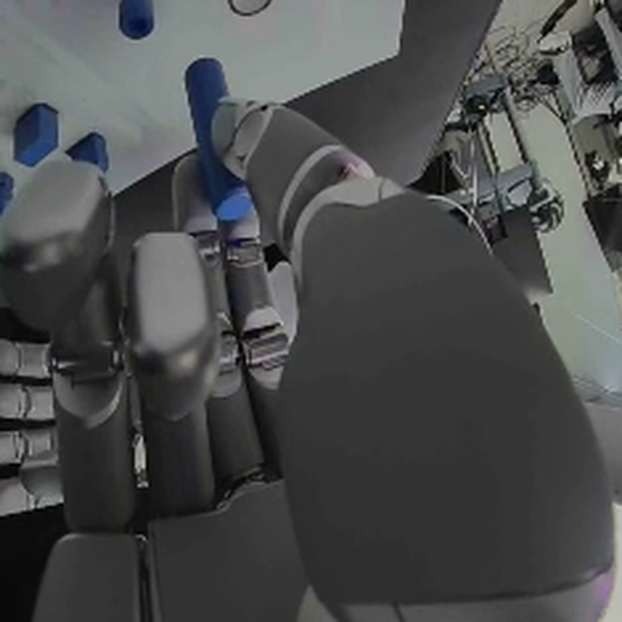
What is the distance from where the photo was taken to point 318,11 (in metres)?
0.164

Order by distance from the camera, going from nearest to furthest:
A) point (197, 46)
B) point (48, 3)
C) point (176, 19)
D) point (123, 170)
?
point (48, 3) → point (176, 19) → point (197, 46) → point (123, 170)

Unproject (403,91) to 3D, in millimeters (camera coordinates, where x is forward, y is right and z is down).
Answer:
(290, 83, -159)

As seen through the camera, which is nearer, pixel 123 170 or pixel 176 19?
pixel 176 19

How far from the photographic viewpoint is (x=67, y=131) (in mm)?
160

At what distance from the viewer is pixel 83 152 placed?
0.172 metres

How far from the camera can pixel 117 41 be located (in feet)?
0.415

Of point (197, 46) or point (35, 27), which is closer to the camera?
point (35, 27)

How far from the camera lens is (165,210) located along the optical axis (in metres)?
0.331

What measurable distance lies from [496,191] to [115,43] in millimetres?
1547

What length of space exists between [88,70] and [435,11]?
213mm

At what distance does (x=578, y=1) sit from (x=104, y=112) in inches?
115.23

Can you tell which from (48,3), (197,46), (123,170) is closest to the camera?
(48,3)

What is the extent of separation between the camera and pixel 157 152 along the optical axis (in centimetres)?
22.7

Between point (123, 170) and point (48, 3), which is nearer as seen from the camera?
point (48, 3)

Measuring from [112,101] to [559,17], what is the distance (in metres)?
2.914

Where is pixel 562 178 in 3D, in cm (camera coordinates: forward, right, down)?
(290.7, 251.6, -101.5)

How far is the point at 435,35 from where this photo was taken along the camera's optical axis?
0.222 metres

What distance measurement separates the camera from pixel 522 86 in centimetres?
264.7

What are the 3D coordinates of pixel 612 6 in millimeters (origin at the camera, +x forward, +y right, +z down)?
(1578, 2161, -1699)

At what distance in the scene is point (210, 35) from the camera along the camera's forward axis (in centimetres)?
14.9

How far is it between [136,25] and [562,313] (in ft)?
13.484

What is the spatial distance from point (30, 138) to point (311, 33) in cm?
15.6
